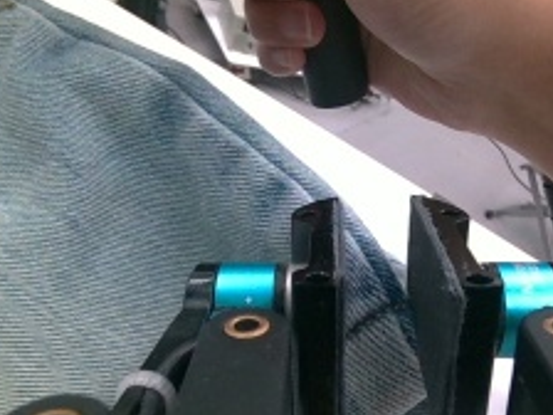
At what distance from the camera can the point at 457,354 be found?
80 millimetres

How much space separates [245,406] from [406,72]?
14.8 cm

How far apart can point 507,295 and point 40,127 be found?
0.454 feet

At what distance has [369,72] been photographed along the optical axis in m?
0.19

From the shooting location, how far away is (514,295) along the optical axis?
3.19 inches

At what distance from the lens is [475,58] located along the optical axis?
159mm

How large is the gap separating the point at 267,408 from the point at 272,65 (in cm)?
14.9

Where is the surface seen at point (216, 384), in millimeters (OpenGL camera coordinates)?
(-7, -21, -62)

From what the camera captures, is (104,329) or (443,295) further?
(104,329)

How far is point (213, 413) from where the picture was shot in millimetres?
58

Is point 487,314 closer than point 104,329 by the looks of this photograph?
Yes

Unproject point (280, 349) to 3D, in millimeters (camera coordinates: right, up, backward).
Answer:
(1, -18, -68)

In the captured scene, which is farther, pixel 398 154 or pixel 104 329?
pixel 398 154

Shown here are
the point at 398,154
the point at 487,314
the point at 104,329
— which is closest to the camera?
the point at 487,314

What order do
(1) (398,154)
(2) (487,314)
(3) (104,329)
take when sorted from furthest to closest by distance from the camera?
(1) (398,154), (3) (104,329), (2) (487,314)

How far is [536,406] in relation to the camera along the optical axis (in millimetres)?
66

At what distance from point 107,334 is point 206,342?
0.332 feet

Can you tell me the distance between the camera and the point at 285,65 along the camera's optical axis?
187 mm

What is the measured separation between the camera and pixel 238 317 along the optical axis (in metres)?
0.08

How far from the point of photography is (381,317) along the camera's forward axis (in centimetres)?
10.6

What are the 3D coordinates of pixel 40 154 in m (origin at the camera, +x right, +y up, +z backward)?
(-0.068, 0.015, -0.164)

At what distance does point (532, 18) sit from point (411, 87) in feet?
0.15

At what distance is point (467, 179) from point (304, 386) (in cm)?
201.2
